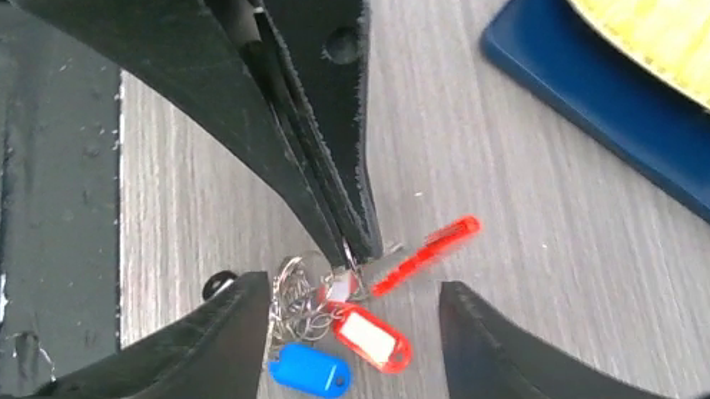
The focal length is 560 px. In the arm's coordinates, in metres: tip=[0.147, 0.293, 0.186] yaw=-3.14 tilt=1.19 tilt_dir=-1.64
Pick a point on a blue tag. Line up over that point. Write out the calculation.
Blue tag: at (299, 368)
Where the gripper would land: (307, 347)
Error right in the picture ≈ -0.004 m
Error up in the picture ≈ -0.011 m
Picture right, in the arm's axes = (cos(yaw), sin(yaw)) = (cos(-3.14), sin(-3.14)) = (-1.000, -0.002)
Picture up, in the arm's axes = (-sin(yaw), cos(yaw)) = (0.002, -1.000)
Move = error right * picture right + error up * picture up = -0.004 * (-1.000, -0.002) + (-0.011) * (0.002, -1.000) = (0.004, 0.011) m
Goal = tip + move = (0.147, 0.293) + (0.004, 0.011) = (0.151, 0.304) m
Length of the move = sqrt(0.004^2 + 0.011^2) = 0.012 m
Lined up already (within 0.02 m)? 0.012 < 0.02, so yes
